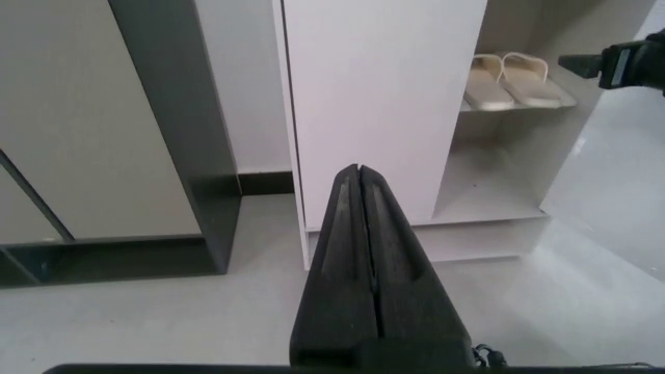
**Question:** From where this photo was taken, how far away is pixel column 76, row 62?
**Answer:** 31 centimeters

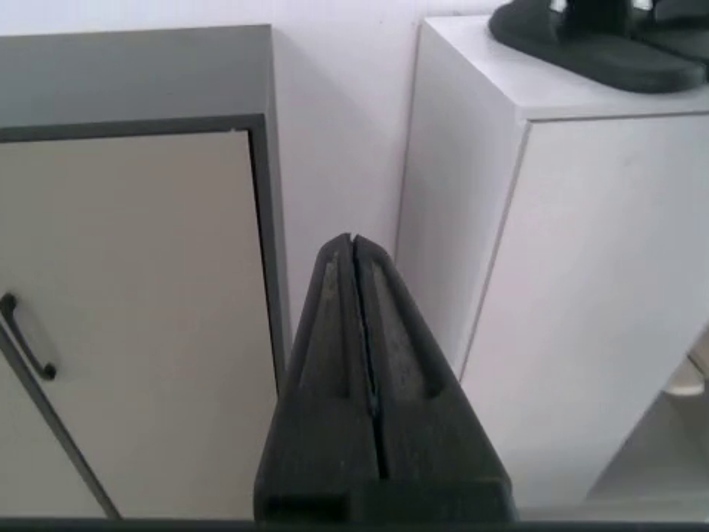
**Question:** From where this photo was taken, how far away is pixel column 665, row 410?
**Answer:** 67 centimeters

